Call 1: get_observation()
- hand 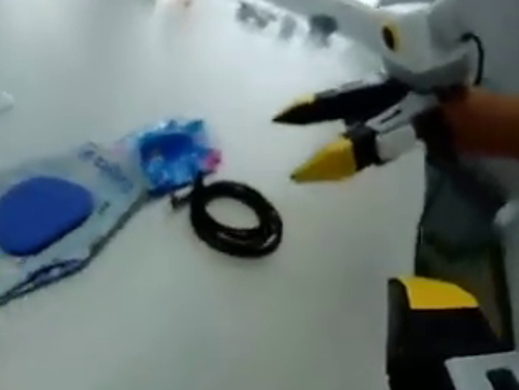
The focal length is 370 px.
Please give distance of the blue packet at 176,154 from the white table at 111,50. About 348 millimeters.
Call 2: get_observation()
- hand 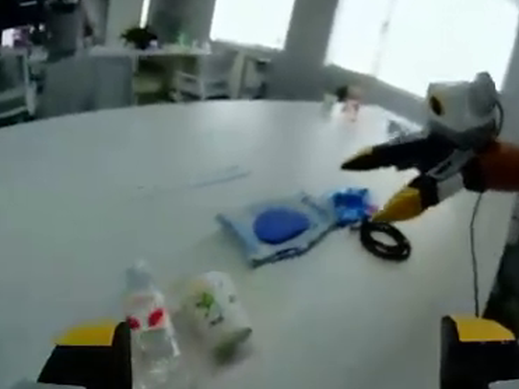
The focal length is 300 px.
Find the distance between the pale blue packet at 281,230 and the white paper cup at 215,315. About 241 millimeters.
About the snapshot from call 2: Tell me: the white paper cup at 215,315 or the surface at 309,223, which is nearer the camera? The white paper cup at 215,315.
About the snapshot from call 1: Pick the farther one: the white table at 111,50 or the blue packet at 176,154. The white table.
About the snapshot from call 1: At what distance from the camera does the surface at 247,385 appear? About 281 millimeters.
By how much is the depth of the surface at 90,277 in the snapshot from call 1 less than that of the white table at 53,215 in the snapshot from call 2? 139 millimeters.
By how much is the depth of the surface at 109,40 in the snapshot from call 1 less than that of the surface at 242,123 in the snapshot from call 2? 342 millimeters.
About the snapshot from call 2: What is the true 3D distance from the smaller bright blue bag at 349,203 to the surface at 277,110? About 765 millimeters.
